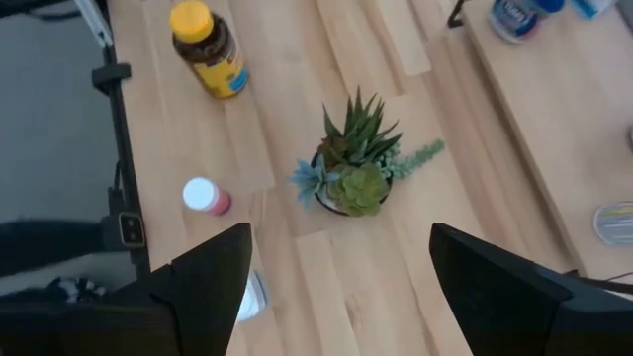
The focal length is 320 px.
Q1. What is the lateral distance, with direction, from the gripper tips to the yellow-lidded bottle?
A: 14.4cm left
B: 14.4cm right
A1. A

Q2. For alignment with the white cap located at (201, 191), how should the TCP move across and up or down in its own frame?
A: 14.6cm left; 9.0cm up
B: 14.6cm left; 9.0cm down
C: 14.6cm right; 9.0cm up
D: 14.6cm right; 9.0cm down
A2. B

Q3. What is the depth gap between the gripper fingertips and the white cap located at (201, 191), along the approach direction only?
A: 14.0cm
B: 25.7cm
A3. B

